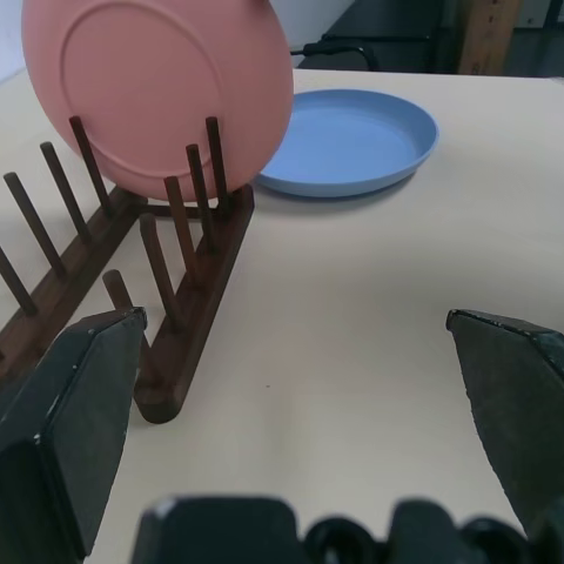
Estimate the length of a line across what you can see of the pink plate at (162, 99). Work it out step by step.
Actual size ≈ 16.4 cm
Opposite edges: (39, 99), (291, 99)
Size in the image = 291 - 39 = 252 px
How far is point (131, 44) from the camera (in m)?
0.27
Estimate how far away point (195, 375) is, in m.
0.26
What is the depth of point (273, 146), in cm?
30.8
